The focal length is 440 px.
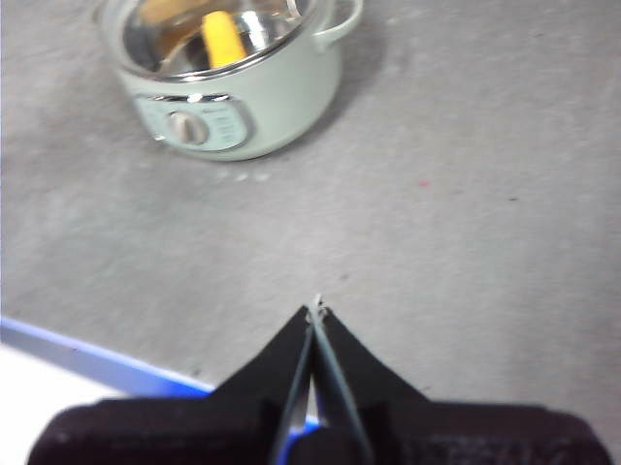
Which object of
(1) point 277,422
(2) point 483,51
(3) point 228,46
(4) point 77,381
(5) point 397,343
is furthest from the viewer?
(2) point 483,51

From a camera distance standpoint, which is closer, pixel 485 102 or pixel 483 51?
pixel 485 102

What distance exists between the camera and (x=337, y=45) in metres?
0.470

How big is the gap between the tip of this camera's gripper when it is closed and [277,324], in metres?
0.299

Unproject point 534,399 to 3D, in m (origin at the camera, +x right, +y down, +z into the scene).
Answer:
(0.172, 0.135, 0.350)

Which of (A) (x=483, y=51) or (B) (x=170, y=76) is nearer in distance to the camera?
(B) (x=170, y=76)

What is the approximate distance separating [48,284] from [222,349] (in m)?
0.216

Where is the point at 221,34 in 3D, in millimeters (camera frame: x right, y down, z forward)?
(-111, -227, 506)

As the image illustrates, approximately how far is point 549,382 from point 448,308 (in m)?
0.095

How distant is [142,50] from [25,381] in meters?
0.361

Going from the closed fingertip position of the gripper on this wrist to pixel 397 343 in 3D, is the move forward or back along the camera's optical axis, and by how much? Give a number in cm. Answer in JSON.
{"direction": "forward", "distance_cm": 26.4}

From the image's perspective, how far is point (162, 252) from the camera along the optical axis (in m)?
0.470

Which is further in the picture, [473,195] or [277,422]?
[473,195]

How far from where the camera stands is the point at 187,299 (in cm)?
44.0

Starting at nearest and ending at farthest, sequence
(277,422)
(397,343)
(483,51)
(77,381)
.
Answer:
(277,422), (397,343), (77,381), (483,51)

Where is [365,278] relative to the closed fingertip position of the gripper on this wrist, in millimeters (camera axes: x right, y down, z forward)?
(44, 16, 298)

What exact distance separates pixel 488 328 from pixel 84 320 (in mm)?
389

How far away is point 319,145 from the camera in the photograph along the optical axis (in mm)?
507

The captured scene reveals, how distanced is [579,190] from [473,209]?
0.335 feet

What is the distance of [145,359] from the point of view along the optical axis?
416 millimetres

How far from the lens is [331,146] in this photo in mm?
504

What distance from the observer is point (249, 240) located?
461mm

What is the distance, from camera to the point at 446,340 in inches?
15.04

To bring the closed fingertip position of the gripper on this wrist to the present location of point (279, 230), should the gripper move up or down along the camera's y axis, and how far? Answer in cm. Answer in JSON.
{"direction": "up", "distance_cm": 3.1}

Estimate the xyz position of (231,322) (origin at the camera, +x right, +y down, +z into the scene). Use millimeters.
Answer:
(-84, 88, 422)

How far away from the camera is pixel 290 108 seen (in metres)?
0.451

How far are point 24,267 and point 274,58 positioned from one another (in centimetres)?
35.8
